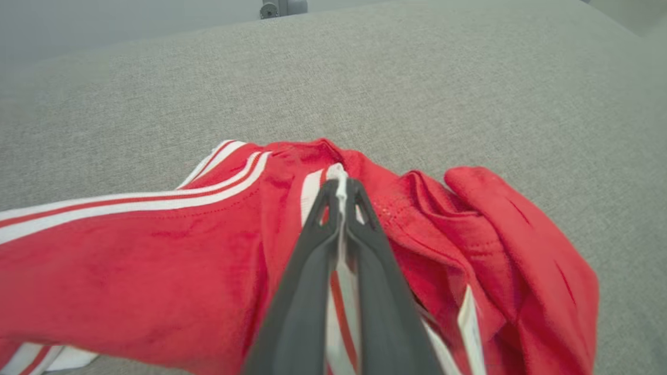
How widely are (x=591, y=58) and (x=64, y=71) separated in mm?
480

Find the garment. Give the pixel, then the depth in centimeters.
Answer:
(134, 263), 13.2 centimeters

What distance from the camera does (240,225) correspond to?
5.88 inches

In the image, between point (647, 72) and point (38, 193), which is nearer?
point (38, 193)

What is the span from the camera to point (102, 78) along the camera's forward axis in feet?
0.684

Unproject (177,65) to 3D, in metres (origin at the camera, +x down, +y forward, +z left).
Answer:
(-0.096, 0.220, 0.124)

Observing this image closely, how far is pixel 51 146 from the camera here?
0.177m

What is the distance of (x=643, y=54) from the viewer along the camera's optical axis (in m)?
0.292

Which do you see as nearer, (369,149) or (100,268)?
(100,268)

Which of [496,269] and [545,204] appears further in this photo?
[545,204]

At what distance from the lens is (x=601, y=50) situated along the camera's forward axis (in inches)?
11.28

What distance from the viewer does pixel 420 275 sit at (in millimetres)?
136

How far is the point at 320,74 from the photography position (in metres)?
0.226

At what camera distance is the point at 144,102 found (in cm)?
20.0

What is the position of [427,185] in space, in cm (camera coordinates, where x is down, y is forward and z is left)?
(-0.1, 14.6, -4.8)

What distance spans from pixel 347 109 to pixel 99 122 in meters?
0.171

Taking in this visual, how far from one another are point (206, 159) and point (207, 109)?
46mm

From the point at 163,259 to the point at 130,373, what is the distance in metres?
0.054
